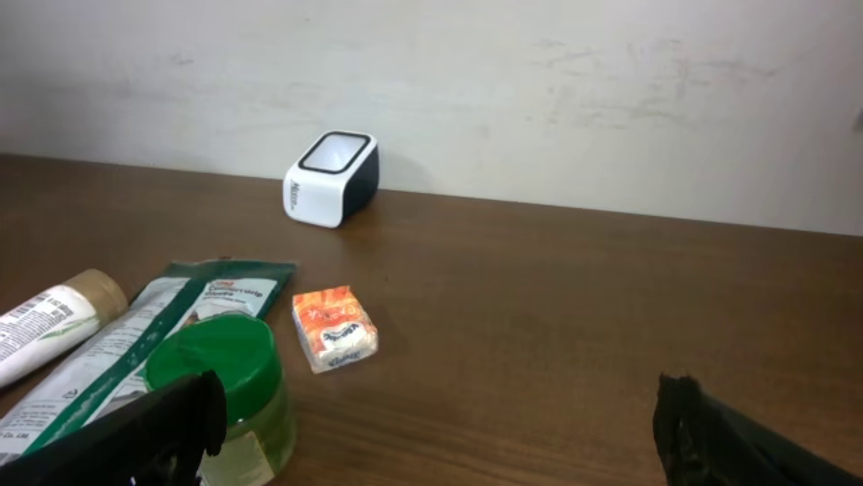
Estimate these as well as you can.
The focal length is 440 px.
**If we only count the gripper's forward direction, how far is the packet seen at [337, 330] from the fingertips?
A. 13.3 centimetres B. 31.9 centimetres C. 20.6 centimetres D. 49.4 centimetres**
C

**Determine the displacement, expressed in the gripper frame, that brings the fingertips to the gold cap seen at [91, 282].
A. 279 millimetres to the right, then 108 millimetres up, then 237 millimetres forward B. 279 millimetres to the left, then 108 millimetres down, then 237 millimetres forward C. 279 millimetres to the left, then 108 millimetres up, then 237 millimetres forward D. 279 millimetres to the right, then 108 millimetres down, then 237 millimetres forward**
B

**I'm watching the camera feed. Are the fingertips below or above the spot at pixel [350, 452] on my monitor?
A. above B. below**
A

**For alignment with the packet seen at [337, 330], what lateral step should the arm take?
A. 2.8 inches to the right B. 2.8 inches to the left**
B

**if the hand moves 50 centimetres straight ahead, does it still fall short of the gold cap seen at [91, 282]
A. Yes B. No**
B

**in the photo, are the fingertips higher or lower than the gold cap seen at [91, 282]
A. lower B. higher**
A

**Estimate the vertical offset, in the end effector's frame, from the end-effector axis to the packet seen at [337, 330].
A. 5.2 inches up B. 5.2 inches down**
B

